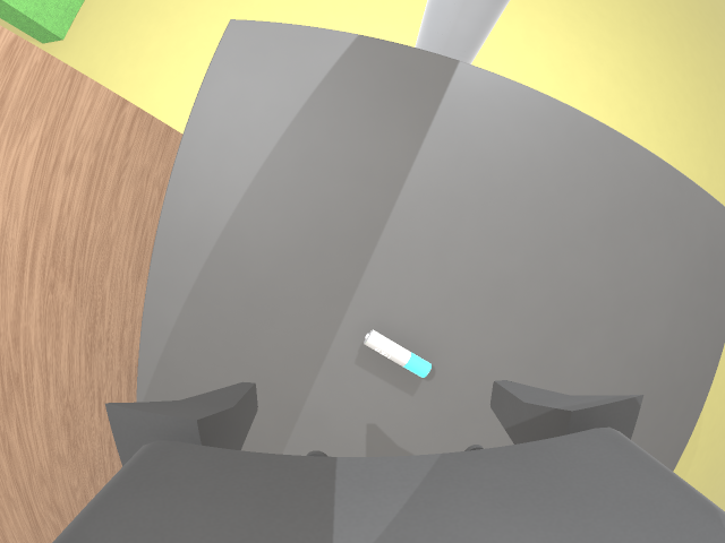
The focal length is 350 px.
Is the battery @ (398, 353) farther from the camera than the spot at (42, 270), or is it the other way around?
the spot at (42, 270)

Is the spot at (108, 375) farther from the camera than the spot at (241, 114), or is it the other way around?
the spot at (108, 375)

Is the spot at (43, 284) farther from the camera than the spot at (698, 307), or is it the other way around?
the spot at (43, 284)

